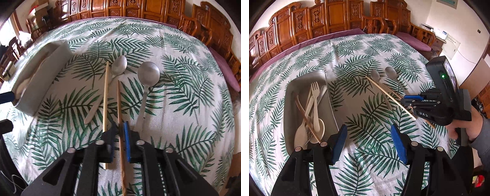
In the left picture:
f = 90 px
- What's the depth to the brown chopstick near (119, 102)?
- The brown chopstick near (119, 102) sits about 0.145 m away.
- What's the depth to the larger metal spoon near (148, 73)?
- The larger metal spoon near (148, 73) sits about 0.157 m away.
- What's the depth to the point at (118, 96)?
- The point at (118, 96) sits about 0.150 m away.
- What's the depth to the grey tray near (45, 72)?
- The grey tray near (45, 72) sits about 0.145 m away.
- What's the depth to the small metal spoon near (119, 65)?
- The small metal spoon near (119, 65) sits about 0.171 m away.
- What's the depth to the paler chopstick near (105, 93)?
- The paler chopstick near (105, 93) sits about 0.150 m away.
